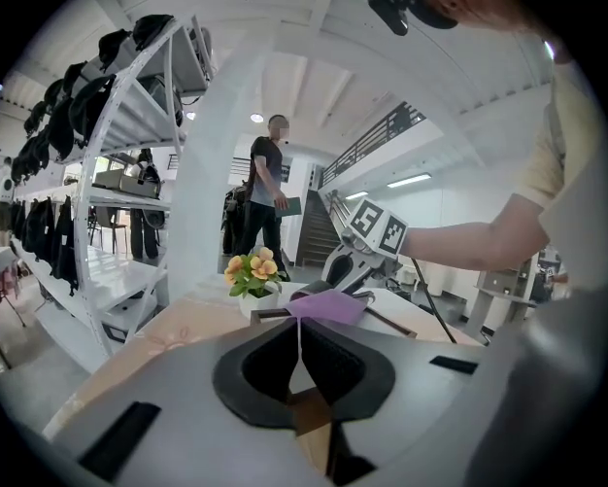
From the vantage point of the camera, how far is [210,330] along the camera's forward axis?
220 mm

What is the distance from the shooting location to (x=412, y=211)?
3057mm

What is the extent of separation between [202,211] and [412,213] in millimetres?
3962

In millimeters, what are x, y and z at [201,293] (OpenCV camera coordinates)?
(-282, 136, 342)

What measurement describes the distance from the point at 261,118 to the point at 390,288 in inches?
258.32

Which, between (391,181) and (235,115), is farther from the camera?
(391,181)

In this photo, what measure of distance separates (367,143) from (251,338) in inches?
182.35

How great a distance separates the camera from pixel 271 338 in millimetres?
71

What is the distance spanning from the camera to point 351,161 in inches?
161.37

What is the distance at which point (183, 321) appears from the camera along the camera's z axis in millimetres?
217

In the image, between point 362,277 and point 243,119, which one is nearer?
point 362,277

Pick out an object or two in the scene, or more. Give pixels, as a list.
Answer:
- cloth (326, 306)

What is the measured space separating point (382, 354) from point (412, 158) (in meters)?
3.44

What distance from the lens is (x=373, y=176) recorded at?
3429 millimetres

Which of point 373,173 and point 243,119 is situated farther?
point 373,173

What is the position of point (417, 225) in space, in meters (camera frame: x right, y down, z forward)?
(2.605, -0.434, 2.922)

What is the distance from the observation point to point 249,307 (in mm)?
280

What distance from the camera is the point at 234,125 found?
26.13 inches
